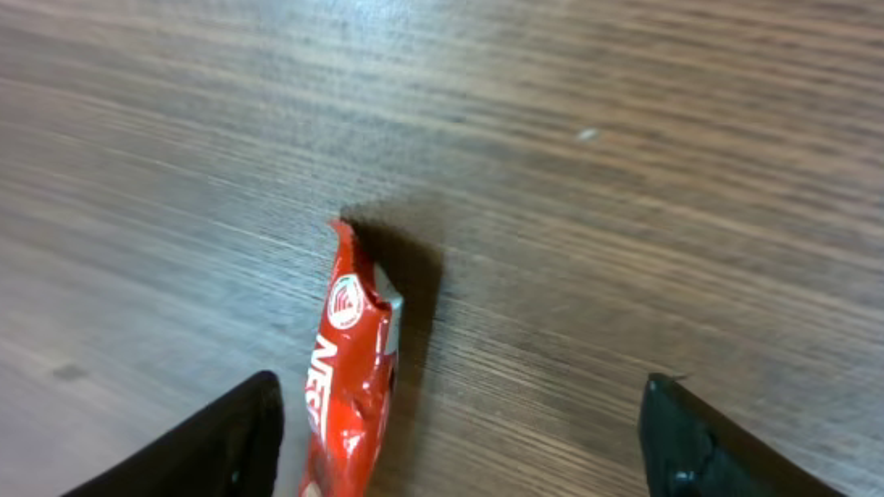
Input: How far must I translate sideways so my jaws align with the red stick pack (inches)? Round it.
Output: 1 to the left
